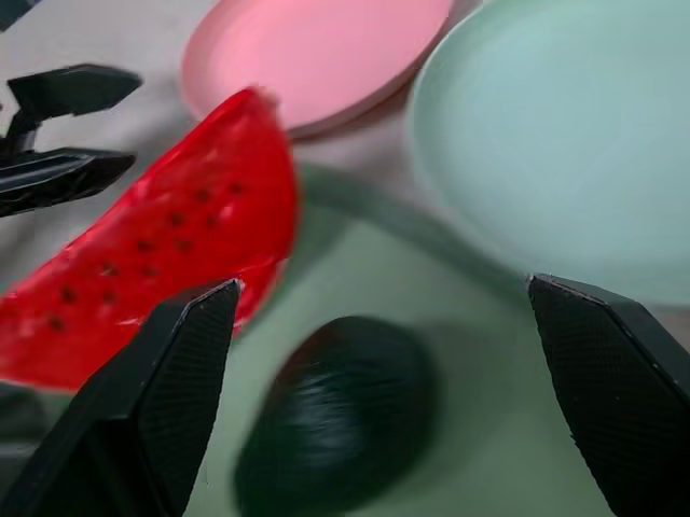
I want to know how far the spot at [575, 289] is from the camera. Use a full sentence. The distance from the camera to the spot at [575, 289] is 83 millimetres.
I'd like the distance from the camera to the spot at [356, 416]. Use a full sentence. The distance between the camera and the spot at [356, 416] comes out to 134 millimetres.
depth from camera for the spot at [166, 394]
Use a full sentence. The estimated depth of the spot at [166, 394] from the camera is 63 millimetres.
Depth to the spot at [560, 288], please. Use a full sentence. The distance between the camera and the spot at [560, 288] comes out to 88 millimetres.
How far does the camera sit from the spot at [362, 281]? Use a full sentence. The camera sees the spot at [362, 281] at a depth of 203 millimetres.
